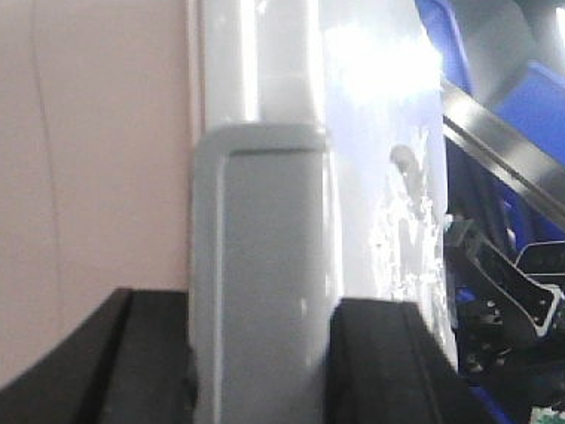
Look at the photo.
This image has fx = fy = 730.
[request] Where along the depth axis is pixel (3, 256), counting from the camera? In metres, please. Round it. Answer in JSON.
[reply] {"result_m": 0.16}
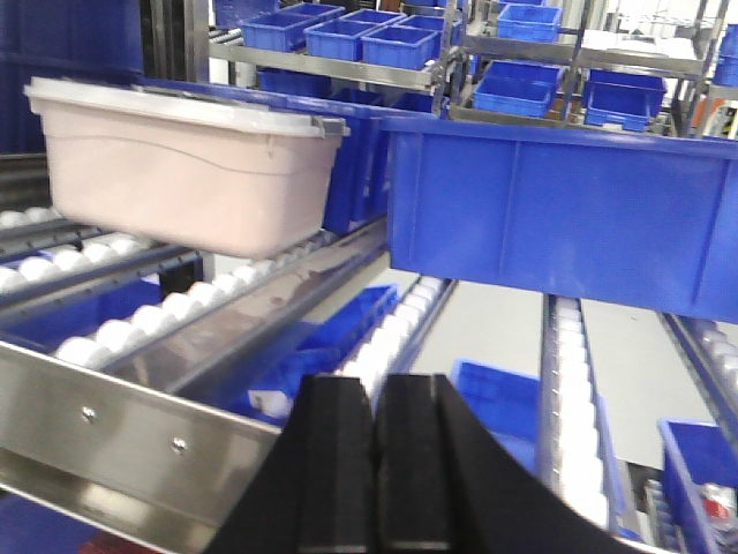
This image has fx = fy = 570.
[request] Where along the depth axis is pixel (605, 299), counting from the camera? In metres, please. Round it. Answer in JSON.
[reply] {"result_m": 0.59}
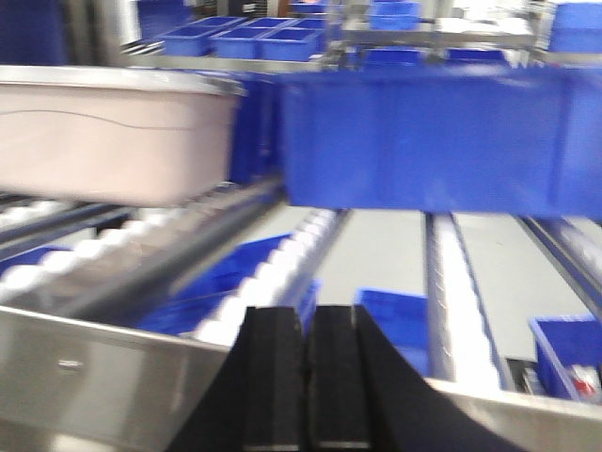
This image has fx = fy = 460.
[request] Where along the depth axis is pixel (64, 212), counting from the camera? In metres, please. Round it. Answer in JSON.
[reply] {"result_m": 0.55}
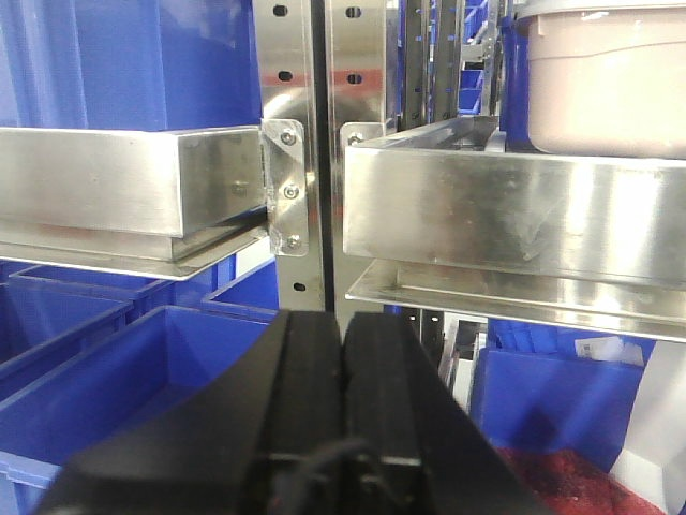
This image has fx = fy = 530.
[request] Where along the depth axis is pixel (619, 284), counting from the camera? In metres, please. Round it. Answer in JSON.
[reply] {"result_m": 0.30}
